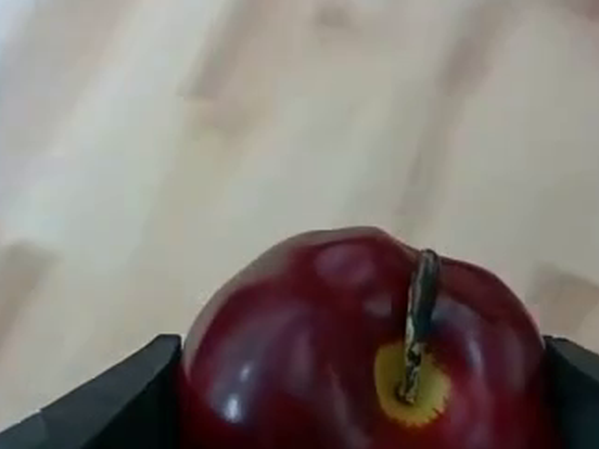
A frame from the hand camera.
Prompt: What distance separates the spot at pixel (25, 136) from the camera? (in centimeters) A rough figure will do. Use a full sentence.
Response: The spot at pixel (25, 136) lies at roughly 29 cm from the camera.

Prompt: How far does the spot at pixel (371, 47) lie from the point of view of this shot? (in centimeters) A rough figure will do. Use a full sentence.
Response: The distance between the lens and the spot at pixel (371, 47) is 30 cm.

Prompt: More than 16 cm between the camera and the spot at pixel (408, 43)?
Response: yes

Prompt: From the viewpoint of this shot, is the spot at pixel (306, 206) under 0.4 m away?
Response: yes

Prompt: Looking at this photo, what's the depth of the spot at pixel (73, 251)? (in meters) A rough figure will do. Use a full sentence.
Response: From where the picture was taken, the spot at pixel (73, 251) is about 0.27 m away.

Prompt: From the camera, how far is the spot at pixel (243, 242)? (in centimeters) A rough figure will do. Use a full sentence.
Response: From the viewpoint of this photo, the spot at pixel (243, 242) is 27 cm away.

